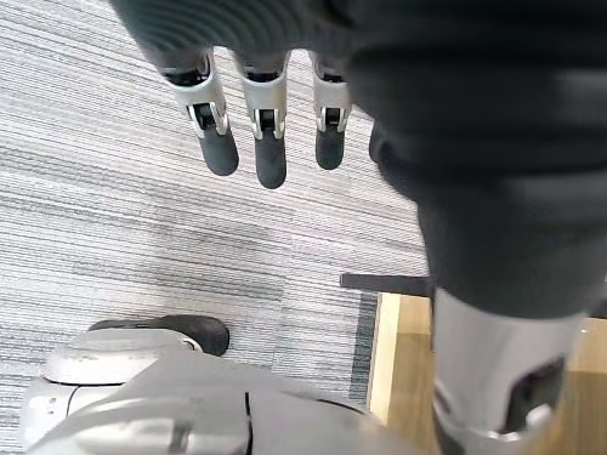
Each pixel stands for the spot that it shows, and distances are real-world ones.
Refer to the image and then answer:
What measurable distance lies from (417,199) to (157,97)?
539mm

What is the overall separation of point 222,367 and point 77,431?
5.6cm

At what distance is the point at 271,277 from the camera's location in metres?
0.549

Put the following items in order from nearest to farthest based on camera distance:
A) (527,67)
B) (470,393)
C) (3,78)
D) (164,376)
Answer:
(527,67), (470,393), (164,376), (3,78)

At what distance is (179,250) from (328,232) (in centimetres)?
22.8

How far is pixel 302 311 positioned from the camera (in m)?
0.560

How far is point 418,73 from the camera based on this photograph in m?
0.050

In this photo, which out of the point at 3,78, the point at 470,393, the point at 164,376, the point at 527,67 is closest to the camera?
the point at 527,67

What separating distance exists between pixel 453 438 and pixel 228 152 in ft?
0.438

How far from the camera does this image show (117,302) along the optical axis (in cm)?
48.2

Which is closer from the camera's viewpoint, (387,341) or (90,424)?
(90,424)

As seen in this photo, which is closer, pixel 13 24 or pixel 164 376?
pixel 164 376

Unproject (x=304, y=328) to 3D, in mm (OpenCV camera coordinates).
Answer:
(0, 155, 559)

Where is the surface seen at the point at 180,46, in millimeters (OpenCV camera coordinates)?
(-29, -42, 85)

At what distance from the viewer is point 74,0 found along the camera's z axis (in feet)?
1.606

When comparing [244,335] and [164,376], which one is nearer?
[164,376]

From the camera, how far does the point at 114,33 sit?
1.651ft

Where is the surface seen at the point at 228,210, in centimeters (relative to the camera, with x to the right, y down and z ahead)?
(-11.1, -2.5, 53.6)

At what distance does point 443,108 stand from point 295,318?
1.739 feet

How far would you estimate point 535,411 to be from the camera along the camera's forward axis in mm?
67

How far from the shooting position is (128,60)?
0.506m

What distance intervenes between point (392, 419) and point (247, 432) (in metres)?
0.468

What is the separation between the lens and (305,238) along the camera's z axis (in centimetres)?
57.1
